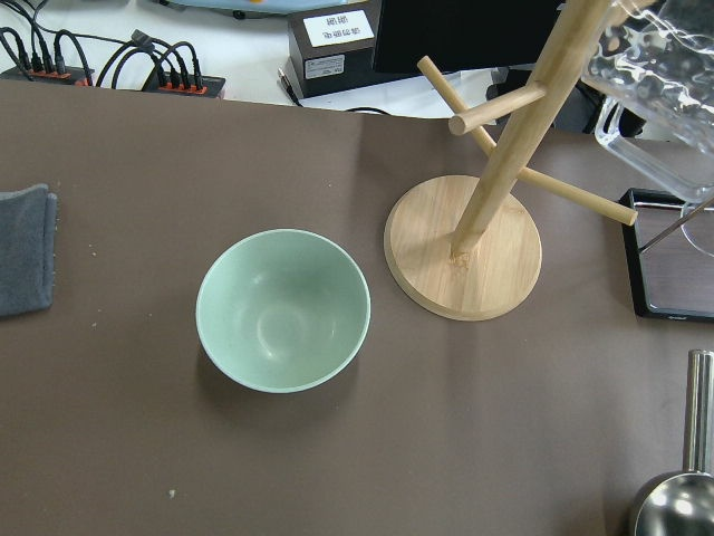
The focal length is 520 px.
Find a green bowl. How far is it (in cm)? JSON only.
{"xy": [283, 300], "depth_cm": 44.7}
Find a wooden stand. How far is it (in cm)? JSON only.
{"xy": [462, 242], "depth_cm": 46.1}
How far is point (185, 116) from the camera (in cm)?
53.7
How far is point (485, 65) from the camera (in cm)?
55.9
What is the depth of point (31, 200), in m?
0.471
